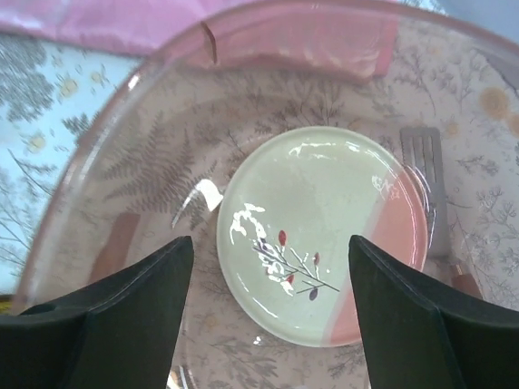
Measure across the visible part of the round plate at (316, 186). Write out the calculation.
True size ~ 21.5 cm
Edges: (247, 313), (387, 151)
Apparent size = sqrt((387 - 247)**2 + (313 - 151)**2) = 214 px
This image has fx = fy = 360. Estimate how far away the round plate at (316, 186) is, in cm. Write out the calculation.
Distance = focal length * true size / apparent size = 360 * 21.5 / 214 = 36.2 cm
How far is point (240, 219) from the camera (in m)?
0.340
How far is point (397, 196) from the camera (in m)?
0.373
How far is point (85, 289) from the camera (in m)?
0.089
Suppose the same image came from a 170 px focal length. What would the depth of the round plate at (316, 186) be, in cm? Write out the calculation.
Distance = focal length * true size / apparent size = 170 * 21.5 / 214 = 17.1 cm
